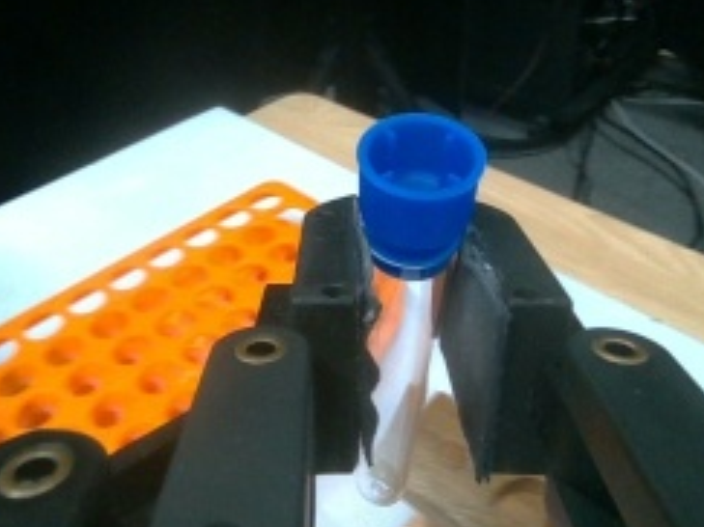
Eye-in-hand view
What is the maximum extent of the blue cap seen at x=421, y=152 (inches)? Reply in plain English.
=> The longest side of the blue cap seen at x=421, y=152 is approximately 0.8 inches.
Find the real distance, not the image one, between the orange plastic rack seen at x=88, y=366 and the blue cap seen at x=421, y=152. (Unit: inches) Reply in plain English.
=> A straight line from the orange plastic rack seen at x=88, y=366 to the blue cap seen at x=421, y=152 would be 9.3 inches long.
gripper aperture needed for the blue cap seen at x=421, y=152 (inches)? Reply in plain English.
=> From the image, the width of the blue cap seen at x=421, y=152 is estimated at 0.6 inches.
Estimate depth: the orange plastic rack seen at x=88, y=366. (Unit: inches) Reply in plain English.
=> Along the camera's viewing axis, the orange plastic rack seen at x=88, y=366 is 10.8 inches out.
